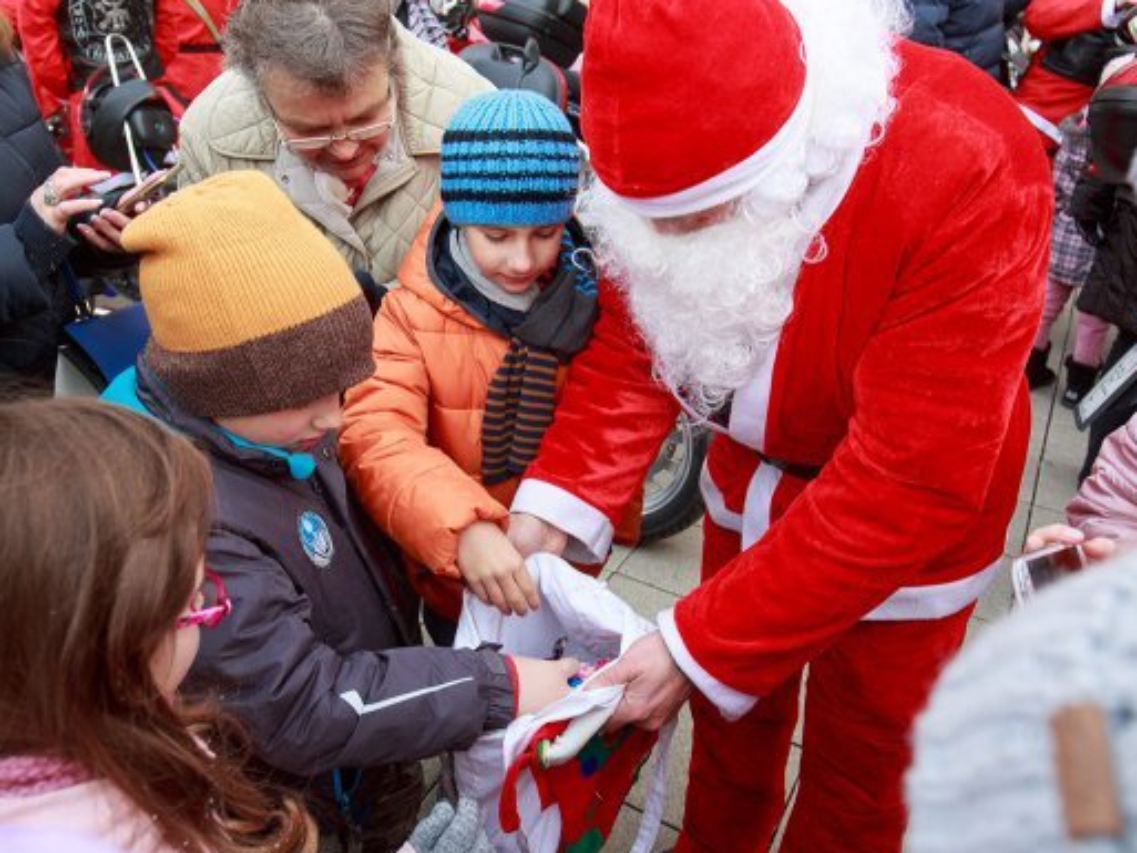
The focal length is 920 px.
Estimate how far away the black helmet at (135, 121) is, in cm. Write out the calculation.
Edges: (129, 77), (129, 171)
Real span ≈ 24.5 cm
Span in the image = 171 - 77 = 94 px
Depth = focal length * real span / span in the image = 920 * 24.5 / 94 = 239.8 cm
